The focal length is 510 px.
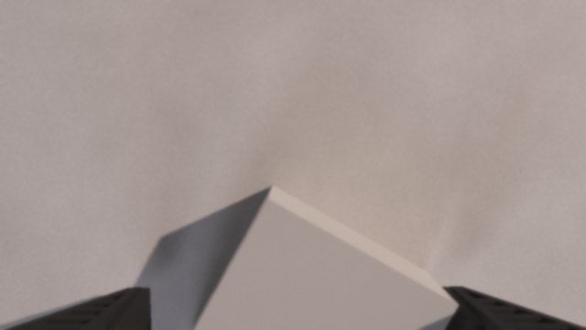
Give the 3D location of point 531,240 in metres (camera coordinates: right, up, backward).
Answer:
(0.067, -0.021, -0.143)

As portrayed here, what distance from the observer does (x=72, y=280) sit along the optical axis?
0.469 ft

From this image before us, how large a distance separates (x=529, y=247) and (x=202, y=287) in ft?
0.306

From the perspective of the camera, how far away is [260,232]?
0.113 meters

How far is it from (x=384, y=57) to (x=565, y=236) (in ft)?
0.236

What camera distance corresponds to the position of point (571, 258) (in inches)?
5.64

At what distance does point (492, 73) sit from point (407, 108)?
25mm

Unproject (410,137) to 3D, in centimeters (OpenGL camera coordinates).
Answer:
(3.3, 0.8, -14.1)

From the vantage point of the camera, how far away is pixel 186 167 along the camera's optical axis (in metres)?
0.141

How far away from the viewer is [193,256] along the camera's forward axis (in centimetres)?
14.3

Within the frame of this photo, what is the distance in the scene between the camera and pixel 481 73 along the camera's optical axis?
0.140m

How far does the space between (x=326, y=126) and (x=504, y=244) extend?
61mm

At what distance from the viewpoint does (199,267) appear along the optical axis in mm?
143

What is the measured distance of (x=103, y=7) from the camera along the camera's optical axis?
13.8 cm
